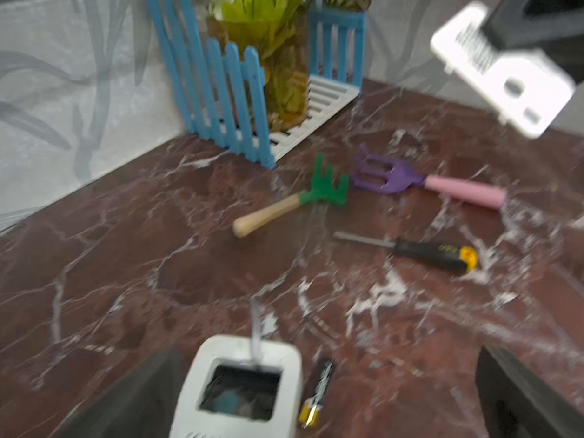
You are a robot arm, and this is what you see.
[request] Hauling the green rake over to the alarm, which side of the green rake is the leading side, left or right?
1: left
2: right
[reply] 1
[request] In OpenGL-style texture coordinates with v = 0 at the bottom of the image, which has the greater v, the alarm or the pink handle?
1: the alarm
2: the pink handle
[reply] 2
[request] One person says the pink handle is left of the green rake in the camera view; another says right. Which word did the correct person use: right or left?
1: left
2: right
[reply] 2
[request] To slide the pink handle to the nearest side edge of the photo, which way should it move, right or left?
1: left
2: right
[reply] 2
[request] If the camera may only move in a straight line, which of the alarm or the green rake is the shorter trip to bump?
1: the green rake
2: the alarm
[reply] 2
